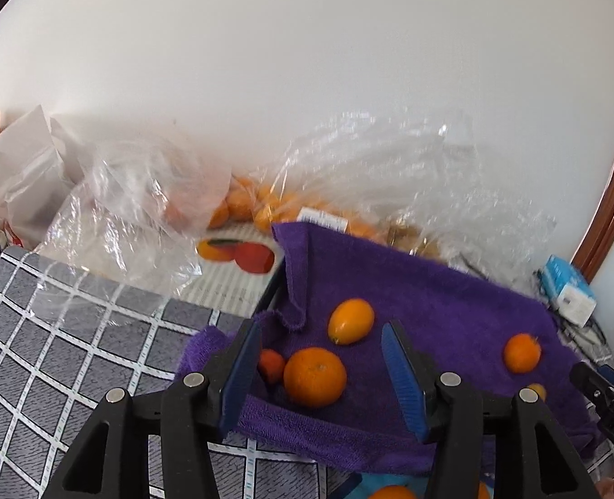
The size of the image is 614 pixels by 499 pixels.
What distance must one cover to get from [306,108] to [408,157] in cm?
15.2

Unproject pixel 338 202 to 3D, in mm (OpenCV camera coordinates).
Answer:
(38, -57, 334)

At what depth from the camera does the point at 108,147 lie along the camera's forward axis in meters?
0.25

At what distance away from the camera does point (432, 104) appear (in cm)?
32.7

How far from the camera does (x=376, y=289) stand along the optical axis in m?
0.27

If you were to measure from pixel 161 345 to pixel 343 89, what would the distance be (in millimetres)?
354

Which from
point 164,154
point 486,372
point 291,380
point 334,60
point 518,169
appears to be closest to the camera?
point 291,380

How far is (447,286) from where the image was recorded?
0.28 metres

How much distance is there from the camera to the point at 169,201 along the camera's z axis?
0.24 metres

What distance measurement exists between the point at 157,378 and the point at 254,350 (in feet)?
0.33

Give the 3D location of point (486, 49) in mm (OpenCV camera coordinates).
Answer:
(261, -302, 268)

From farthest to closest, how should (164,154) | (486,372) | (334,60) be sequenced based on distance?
(334,60)
(164,154)
(486,372)

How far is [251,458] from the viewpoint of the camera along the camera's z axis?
12.5 centimetres

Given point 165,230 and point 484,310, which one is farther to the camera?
point 484,310

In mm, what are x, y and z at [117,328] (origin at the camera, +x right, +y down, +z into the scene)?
(-141, 57, 166)

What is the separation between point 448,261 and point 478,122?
0.742 feet

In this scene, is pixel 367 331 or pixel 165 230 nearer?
pixel 367 331

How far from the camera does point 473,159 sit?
0.34 meters

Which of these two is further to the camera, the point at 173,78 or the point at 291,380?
the point at 173,78

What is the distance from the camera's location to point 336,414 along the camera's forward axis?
0.16 m

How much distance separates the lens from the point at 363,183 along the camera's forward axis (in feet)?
1.12

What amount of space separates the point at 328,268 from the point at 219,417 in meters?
0.22

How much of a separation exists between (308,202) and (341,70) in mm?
187
